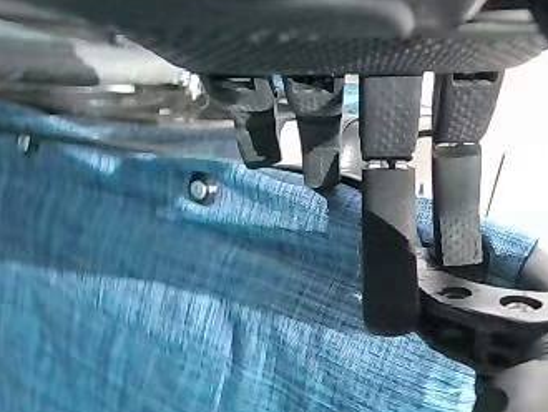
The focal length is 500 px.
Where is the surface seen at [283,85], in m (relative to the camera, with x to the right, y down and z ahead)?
(0.003, -0.029, 0.127)

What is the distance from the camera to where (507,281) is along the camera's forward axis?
0.426 feet

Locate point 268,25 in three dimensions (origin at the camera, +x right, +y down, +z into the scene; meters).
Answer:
(0.000, -0.025, 0.073)

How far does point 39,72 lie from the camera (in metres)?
0.22

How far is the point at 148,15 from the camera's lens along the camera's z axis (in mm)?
72

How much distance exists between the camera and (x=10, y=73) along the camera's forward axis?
0.23m

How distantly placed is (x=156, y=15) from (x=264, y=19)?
1.4 centimetres

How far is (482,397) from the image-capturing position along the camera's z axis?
0.235 feet

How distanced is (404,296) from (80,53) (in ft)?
0.52

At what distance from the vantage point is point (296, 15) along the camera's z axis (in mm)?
68

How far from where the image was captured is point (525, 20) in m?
0.07

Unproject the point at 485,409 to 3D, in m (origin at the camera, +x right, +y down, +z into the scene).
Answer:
(0.031, 0.030, 0.068)

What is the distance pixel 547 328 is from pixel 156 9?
0.278ft

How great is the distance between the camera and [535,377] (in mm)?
69

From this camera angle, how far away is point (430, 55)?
8.5 centimetres
